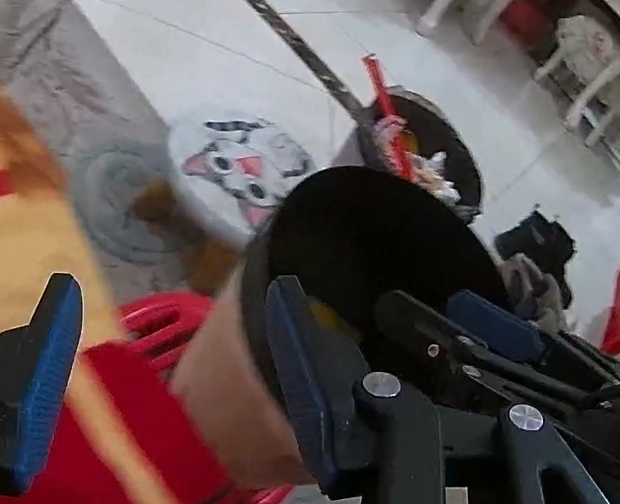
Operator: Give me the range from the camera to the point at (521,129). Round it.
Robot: about 185 cm
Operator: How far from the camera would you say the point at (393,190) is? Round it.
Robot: about 35 cm
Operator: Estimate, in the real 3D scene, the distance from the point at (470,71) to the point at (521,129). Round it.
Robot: about 31 cm
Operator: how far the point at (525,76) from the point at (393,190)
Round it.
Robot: about 231 cm
